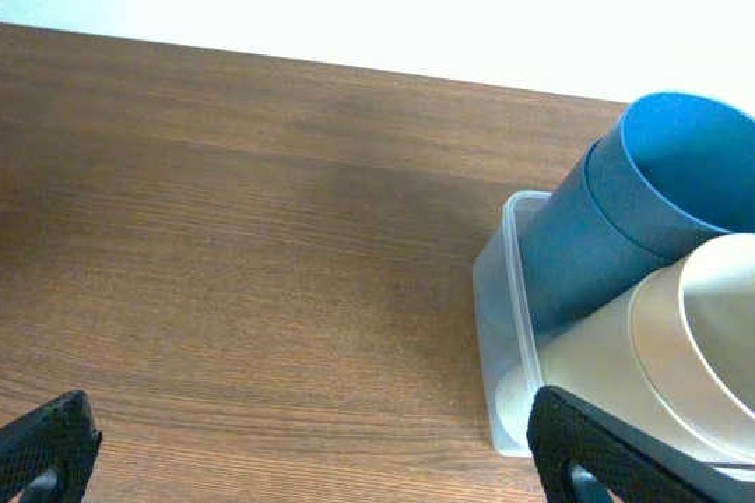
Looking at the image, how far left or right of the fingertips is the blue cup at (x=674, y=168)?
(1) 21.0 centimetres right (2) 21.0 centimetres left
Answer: 1
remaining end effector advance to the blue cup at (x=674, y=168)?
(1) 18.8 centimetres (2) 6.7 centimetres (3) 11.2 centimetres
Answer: 1
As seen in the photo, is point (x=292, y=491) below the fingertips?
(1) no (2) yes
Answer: 2
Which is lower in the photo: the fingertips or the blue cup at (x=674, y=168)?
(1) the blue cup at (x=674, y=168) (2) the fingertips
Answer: 2
